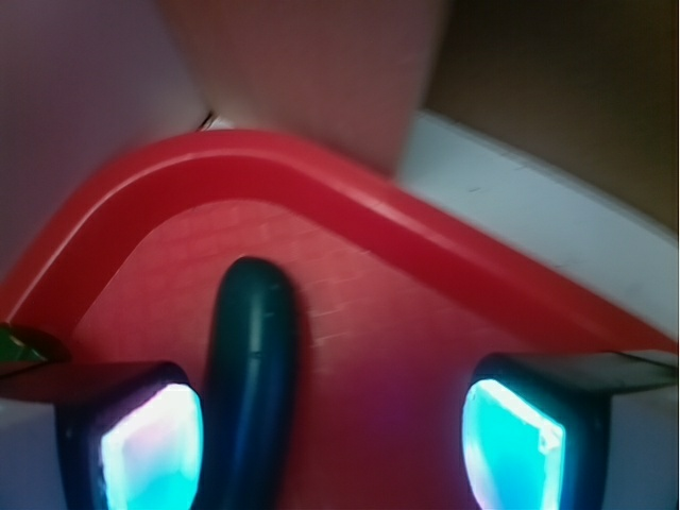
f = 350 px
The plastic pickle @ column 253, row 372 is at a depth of nine centimetres.
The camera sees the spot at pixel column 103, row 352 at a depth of eleven centimetres.
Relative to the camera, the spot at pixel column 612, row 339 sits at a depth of nine centimetres.
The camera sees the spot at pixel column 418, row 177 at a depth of twelve centimetres.
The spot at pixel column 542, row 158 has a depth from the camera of twelve centimetres.
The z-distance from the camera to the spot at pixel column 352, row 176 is ten centimetres.
